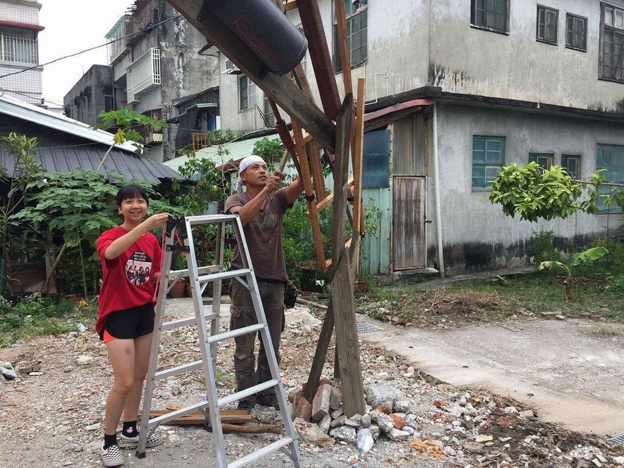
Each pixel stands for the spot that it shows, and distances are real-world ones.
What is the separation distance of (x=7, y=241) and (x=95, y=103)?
25.5 meters

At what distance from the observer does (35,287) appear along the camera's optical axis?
8445mm

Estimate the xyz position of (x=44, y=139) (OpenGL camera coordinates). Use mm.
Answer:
(-5054, 1792, -9367)

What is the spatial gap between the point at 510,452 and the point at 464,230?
25.3 ft

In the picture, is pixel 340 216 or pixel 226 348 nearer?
pixel 340 216

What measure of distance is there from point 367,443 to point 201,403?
1146mm

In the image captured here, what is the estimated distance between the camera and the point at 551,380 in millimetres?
4723

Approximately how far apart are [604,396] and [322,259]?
2834 mm

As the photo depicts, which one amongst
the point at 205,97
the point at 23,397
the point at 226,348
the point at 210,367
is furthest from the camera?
the point at 205,97

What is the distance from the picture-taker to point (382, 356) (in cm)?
538

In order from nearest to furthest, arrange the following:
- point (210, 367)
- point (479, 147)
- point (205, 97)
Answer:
point (210, 367)
point (479, 147)
point (205, 97)

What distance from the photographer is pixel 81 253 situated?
7.79 meters

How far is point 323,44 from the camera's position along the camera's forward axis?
10.7ft

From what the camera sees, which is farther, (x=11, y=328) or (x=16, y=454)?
(x=11, y=328)

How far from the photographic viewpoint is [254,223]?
3662mm

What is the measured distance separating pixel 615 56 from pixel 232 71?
10462 millimetres

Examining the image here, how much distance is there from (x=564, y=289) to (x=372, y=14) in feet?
22.7

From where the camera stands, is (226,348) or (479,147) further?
(479,147)

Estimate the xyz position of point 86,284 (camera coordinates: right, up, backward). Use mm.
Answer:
(-3733, -844, -8211)

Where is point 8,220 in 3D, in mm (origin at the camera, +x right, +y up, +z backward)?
(-4534, 205, -7406)

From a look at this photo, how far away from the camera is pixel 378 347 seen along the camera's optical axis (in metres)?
5.73

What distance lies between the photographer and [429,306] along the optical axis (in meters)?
7.36

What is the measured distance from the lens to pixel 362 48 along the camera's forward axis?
11.3 meters
